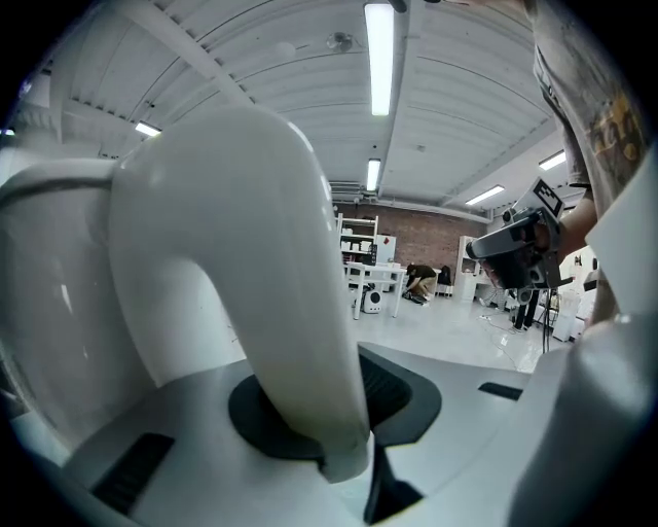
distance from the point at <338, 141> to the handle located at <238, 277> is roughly 10.4 feet
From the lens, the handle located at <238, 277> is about 0.2 feet away.
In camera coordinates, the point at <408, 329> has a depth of 6.9 feet.
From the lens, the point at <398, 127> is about 5.2 feet away.
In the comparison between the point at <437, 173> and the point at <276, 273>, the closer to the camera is the point at <276, 273>.
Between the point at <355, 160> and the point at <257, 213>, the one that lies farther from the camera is the point at <355, 160>.
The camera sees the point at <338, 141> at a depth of 7.7 feet.
